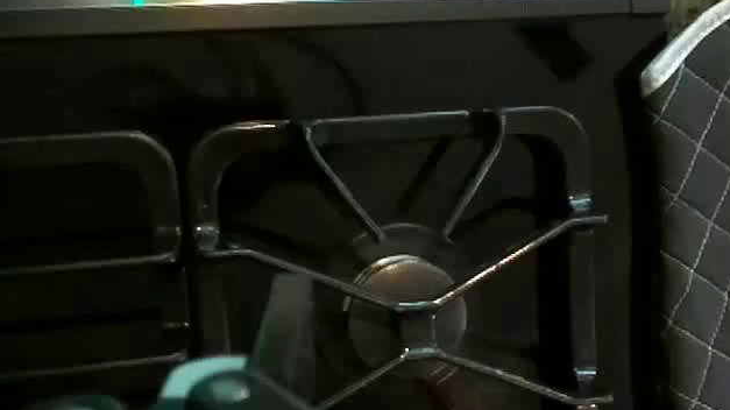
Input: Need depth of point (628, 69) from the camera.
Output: Maybe 482 millimetres.
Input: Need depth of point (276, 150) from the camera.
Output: Maybe 454 millimetres.
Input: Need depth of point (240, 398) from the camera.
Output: Maybe 114 millimetres.
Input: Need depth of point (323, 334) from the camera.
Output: Maybe 465 millimetres.
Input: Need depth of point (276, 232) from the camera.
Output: Maybe 460 millimetres.
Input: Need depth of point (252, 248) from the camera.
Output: Maybe 448 millimetres.
